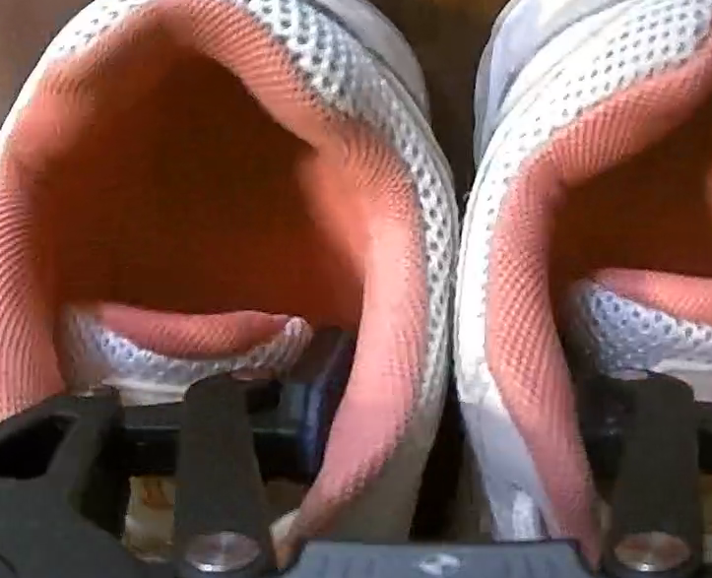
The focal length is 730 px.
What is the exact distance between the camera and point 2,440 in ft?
0.27

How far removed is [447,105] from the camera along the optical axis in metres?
0.20

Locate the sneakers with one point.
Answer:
(438, 198)

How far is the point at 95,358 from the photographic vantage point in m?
0.13

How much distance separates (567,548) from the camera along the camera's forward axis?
0.06 metres
